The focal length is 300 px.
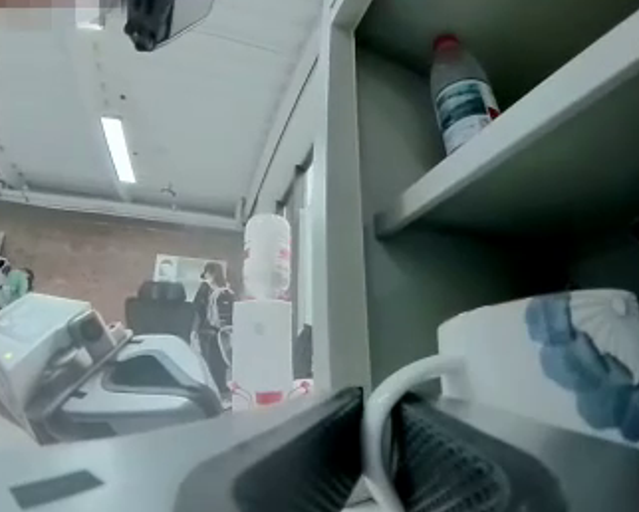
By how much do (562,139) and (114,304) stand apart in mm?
4846

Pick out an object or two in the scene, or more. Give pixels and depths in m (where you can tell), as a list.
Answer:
- cup (590,356)
- shelf board (582,126): 0.098 m

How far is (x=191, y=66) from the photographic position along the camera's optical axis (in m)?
2.319

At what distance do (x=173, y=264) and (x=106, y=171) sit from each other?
153.0 centimetres

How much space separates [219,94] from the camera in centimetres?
263.8

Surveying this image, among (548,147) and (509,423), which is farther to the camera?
(548,147)

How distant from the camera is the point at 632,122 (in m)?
0.088

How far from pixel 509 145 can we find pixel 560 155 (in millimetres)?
35

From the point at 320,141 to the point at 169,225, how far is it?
4710 mm

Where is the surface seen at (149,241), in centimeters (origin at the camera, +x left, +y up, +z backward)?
(246.9, 19.2, -423.9)

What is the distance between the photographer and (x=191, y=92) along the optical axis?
2602 millimetres

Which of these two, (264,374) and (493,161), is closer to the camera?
(493,161)

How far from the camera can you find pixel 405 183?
260 millimetres

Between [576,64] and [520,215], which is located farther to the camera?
[520,215]

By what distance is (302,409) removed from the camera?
0.302 feet

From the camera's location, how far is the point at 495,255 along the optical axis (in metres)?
0.255

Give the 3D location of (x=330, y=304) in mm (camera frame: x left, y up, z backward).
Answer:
(-6, -31, -190)

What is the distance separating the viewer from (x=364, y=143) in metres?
0.263
